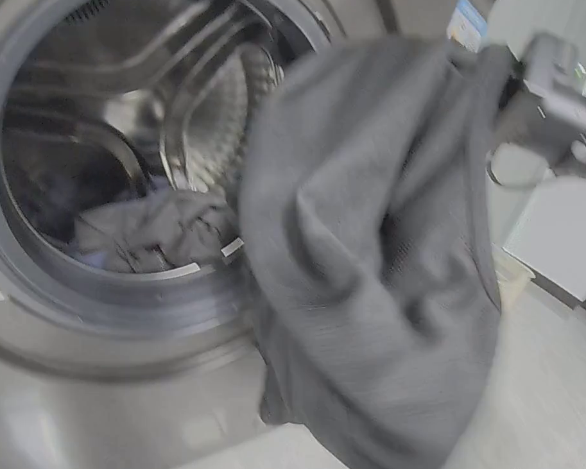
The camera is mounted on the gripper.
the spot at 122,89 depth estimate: 0.446 metres
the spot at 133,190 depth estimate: 0.525 metres
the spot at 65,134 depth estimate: 0.438 metres
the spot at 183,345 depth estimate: 0.342 metres
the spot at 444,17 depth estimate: 0.311 metres
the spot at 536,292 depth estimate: 1.841 metres
